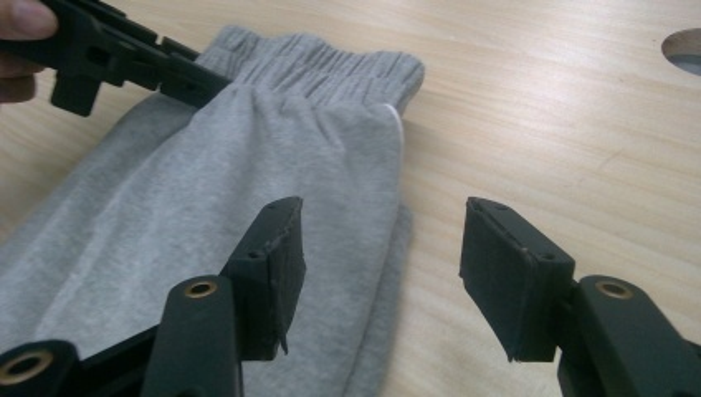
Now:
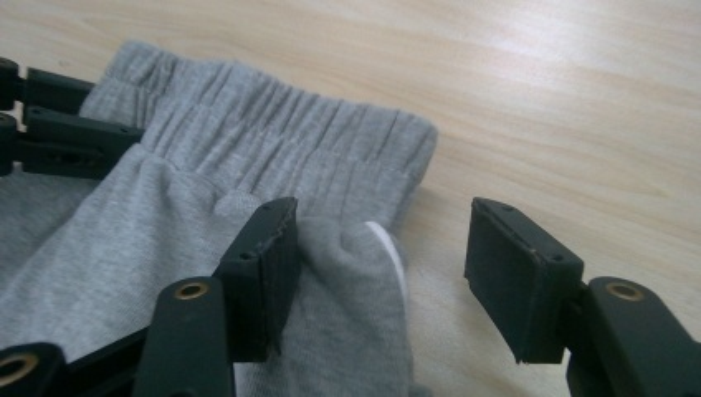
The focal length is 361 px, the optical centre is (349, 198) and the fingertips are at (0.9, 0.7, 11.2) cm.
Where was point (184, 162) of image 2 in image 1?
[266, 86]
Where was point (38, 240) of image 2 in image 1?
[156, 144]
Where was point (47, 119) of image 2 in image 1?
[179, 58]
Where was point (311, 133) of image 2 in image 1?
[346, 70]
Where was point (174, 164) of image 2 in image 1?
[259, 88]
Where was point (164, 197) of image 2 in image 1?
[253, 105]
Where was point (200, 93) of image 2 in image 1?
[280, 50]
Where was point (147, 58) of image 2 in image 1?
[241, 34]
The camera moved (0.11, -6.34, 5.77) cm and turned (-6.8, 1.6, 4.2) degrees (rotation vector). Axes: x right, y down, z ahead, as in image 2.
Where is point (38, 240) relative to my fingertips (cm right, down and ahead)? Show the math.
Same point in image 1: (156, 144)
Lens distortion: small
Corrected for the turn = (156, 144) rotated by (6.8, -1.6, -4.2) degrees = (133, 113)
Shift in y = 113 − 240 = -127 px
Pixels from centre = 113 − 198 = -85 px
Depth = (focal length × move down − pixels from centre × move ahead) ÷ shift = (361 × (-6.34) − (-85) × 5.77) ÷ (-127) = (-2288.74 − (-490.45)) ÷ (-127) = -1798.29 ÷ (-127) = 14.2 cm
Right of the camera ≈ -12.4 cm
Down from the camera ≈ 1.7 cm
Offset = (right, down, depth) − fingertips = (-12.4, 1.7, 14.2) − (0.9, 0.7, 11.2) = (-13.3, 1.0, 3.0) cm
Between the fingers? no
